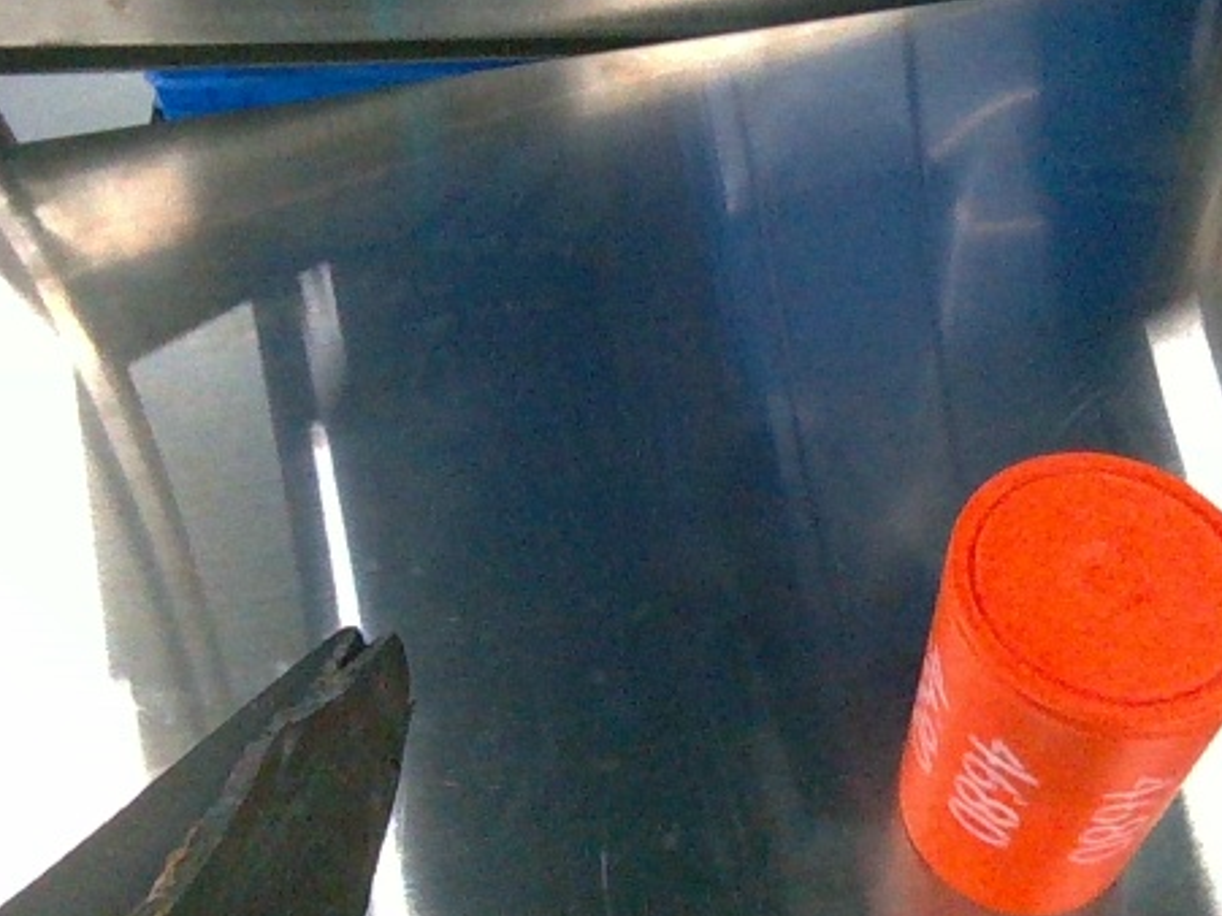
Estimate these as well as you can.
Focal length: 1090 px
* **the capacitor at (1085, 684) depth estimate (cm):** 15.1
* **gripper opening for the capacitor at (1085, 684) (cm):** 4.2
